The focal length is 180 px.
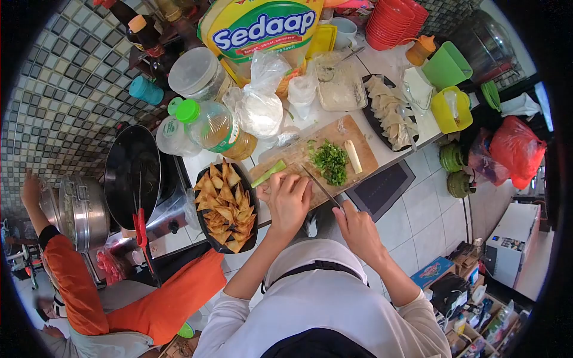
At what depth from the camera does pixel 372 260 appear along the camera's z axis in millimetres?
270

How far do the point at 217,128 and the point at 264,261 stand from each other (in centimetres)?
25.3

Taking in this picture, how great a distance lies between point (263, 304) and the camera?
0.784 feet

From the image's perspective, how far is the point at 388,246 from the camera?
1292 millimetres

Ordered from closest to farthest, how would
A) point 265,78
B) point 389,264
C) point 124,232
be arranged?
1. point 265,78
2. point 389,264
3. point 124,232

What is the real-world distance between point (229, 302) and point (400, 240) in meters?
1.50

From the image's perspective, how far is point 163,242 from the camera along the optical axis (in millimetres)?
665

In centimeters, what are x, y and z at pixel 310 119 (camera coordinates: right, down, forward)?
(7.5, -15.7, 41.8)

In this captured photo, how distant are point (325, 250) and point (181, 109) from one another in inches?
16.57

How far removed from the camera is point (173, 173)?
20.89 inches

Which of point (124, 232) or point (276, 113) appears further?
point (124, 232)

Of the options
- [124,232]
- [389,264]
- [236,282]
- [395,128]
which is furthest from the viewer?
[124,232]

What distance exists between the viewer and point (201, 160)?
45.7cm

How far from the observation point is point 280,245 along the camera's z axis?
0.33 m

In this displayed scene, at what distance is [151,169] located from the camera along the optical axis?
1.677ft

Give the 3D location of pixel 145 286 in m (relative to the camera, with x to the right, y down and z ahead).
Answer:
(-0.575, 0.440, 0.536)

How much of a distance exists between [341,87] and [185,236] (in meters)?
0.75

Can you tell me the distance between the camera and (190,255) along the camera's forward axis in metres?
1.03

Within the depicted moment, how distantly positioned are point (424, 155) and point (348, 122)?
140.0 centimetres

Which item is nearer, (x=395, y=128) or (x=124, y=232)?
(x=395, y=128)

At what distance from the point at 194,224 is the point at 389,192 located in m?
1.33

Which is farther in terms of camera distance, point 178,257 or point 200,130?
point 178,257

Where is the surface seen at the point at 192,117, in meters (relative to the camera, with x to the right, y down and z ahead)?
(-0.108, -0.083, 0.199)
